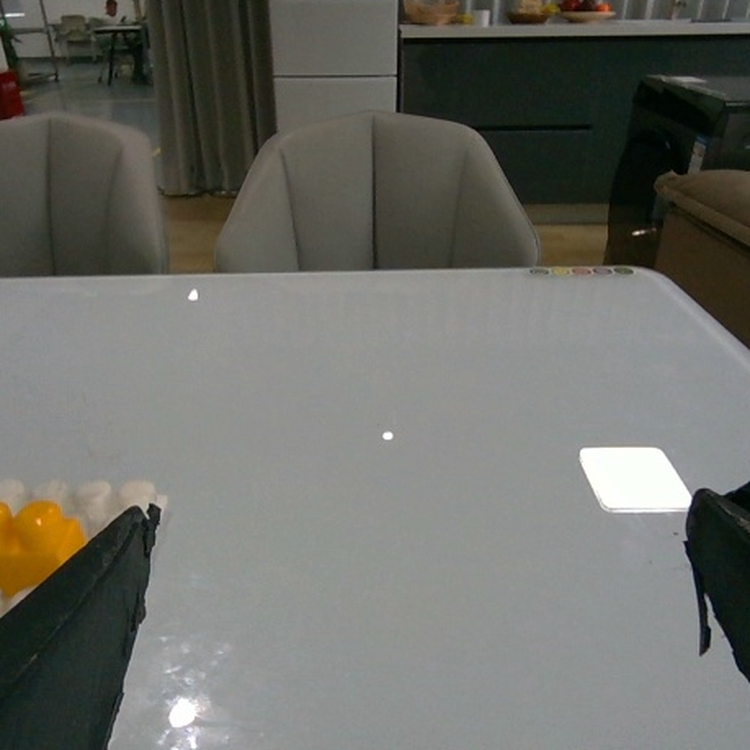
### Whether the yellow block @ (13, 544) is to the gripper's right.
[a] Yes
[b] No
b

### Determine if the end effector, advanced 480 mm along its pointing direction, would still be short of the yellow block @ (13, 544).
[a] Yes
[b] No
b

